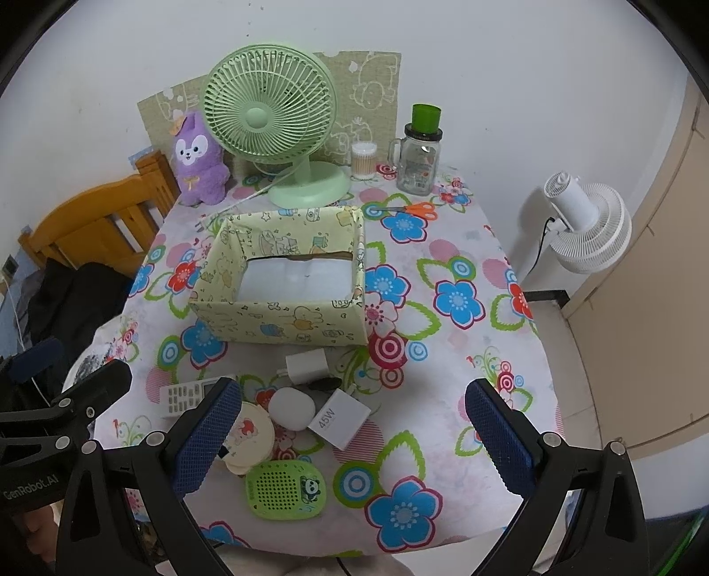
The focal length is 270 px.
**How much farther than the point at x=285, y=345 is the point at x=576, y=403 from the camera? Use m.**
0.565 m

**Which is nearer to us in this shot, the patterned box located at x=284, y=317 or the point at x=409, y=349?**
The patterned box located at x=284, y=317

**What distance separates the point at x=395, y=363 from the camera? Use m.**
0.327 m

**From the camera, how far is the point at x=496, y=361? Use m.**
0.322 m

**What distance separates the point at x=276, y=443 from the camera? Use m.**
0.276 m

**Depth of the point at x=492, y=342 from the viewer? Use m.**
0.337 m

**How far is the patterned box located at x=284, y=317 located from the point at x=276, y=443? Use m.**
0.147 m

